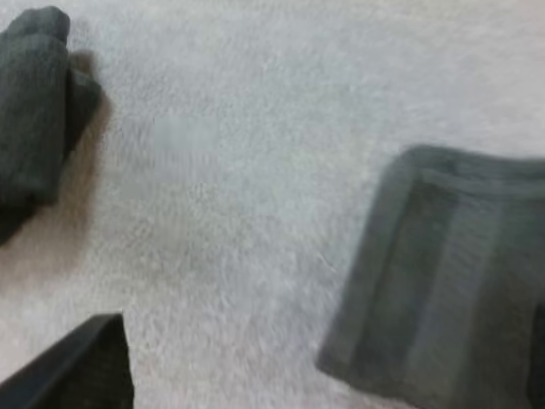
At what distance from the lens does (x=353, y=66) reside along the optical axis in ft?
1.314

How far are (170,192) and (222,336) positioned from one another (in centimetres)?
10.8

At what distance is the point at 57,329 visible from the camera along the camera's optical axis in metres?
0.429

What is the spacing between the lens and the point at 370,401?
13.30 inches

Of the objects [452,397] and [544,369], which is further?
[452,397]

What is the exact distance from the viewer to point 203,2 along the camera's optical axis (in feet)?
1.525

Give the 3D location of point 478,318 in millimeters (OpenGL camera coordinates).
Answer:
(110, -61, -328)

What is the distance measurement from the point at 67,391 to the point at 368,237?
29.2 cm

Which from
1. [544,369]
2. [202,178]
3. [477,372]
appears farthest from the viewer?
[202,178]

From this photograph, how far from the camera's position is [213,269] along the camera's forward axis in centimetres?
39.8

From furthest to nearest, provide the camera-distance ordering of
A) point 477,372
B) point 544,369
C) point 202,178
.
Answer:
point 202,178, point 477,372, point 544,369

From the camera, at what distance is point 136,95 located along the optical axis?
464 mm

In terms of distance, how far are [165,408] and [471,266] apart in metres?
0.202

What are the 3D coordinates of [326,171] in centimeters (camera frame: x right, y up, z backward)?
(3.4, 2.1, -38.7)

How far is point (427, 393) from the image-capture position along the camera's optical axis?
32.7 cm

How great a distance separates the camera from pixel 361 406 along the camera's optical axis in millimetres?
339

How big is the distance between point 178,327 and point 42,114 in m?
0.180

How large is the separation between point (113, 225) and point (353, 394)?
204 mm

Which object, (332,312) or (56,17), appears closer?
(332,312)

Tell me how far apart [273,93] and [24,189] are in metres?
0.184

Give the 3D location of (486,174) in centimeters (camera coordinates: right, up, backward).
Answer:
(12.1, 1.7, -34.8)

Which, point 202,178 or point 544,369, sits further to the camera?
point 202,178

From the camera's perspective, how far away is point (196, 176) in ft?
1.389
